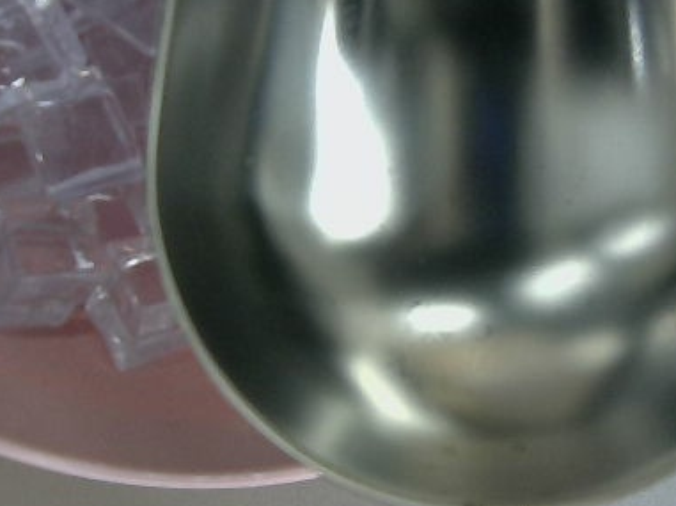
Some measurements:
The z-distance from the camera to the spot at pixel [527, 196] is 137 millimetres.
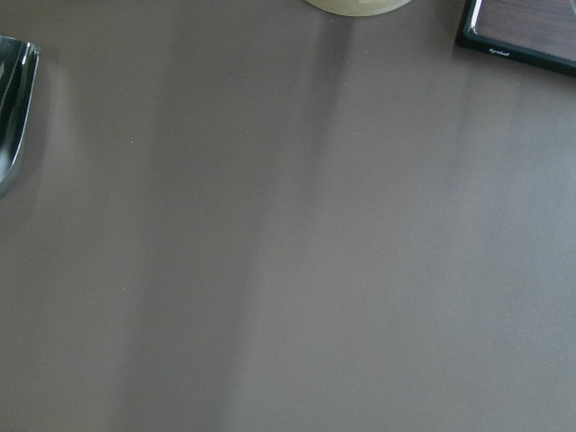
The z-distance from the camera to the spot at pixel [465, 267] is 329 millimetres.
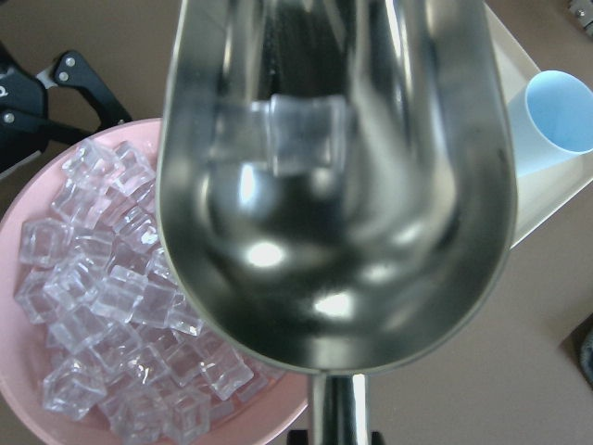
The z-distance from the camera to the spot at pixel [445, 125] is 142 millimetres.
